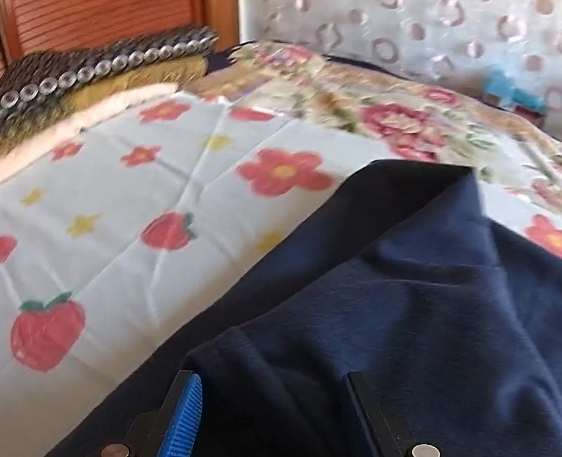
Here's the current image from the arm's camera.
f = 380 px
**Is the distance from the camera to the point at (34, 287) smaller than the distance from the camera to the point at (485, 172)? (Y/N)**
Y

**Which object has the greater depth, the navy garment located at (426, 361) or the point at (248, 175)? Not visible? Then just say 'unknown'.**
point at (248, 175)

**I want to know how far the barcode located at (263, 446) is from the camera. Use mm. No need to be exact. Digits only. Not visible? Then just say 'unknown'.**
unknown

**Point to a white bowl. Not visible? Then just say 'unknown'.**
unknown

